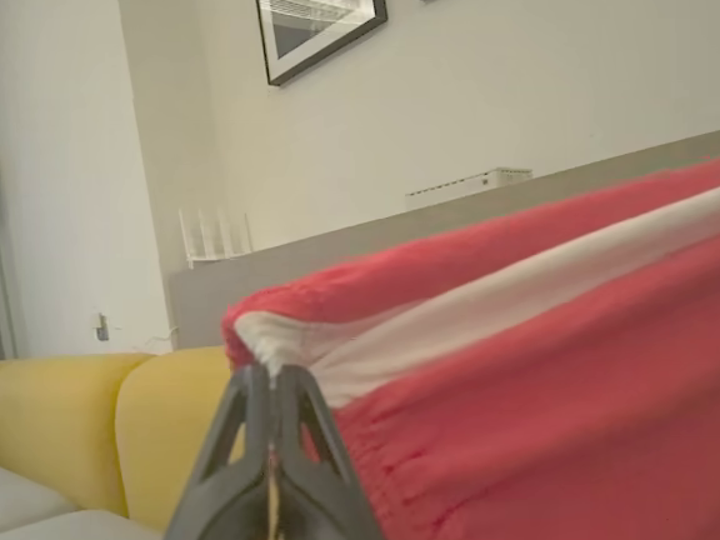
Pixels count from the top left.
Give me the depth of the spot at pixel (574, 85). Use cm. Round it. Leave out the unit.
120
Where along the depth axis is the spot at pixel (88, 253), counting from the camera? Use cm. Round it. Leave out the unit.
213
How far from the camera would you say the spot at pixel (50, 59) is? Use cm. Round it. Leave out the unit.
220
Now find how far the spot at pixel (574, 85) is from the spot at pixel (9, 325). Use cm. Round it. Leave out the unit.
286
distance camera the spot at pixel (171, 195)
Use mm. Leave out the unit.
1814
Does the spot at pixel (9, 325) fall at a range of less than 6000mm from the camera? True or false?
true
